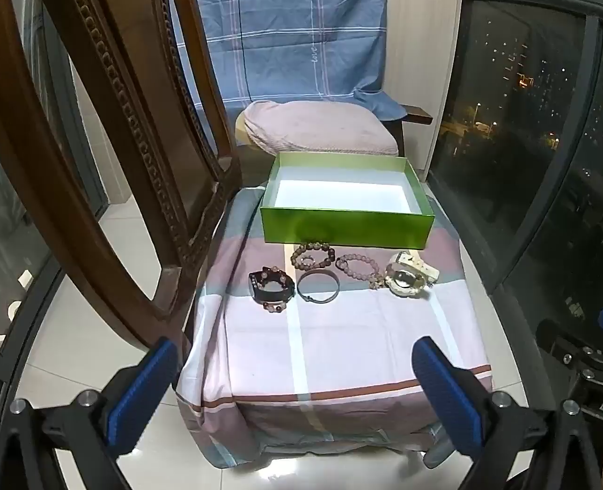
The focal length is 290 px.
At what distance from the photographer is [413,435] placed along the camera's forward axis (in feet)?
1.162

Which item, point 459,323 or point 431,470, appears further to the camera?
point 431,470

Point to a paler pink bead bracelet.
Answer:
[357,265]

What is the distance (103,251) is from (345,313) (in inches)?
11.71

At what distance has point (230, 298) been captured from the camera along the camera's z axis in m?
0.386

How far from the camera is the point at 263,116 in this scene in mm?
704

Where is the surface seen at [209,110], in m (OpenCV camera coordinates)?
(-0.155, -0.231, 0.435)

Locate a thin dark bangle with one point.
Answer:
(317, 286)

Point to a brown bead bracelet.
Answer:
(312,255)

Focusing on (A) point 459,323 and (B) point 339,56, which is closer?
(A) point 459,323

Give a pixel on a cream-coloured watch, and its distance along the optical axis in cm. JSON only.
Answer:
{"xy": [408, 275], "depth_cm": 37.5}

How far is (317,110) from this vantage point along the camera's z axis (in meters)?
0.761

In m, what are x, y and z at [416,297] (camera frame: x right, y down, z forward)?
(0.167, 0.075, 0.390)

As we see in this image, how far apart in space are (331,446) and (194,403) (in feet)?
1.061

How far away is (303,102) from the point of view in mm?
825

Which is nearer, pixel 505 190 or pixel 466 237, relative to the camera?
pixel 505 190

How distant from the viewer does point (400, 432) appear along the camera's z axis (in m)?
0.342

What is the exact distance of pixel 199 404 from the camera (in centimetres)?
28.3

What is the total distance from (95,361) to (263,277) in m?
0.736

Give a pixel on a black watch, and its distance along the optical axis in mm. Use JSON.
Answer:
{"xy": [271, 286], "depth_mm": 394}

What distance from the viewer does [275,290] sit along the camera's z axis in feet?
1.285

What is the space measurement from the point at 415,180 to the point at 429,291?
0.214 m
